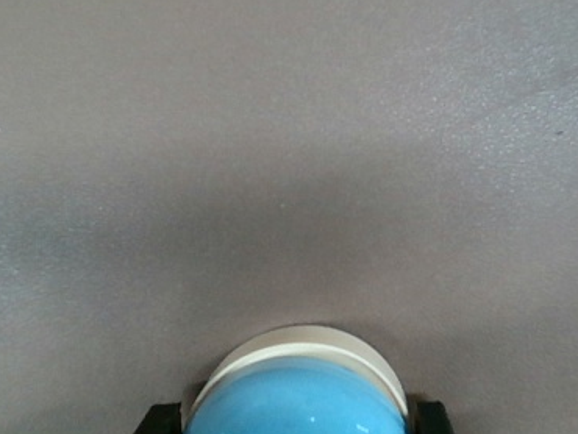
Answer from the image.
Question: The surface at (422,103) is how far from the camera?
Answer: 5.9 in

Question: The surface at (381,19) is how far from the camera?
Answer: 5.9 in

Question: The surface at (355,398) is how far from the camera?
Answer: 5.2 in

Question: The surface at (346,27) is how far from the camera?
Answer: 5.9 in

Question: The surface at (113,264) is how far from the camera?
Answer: 6.4 in

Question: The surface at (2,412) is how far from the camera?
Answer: 6.7 in

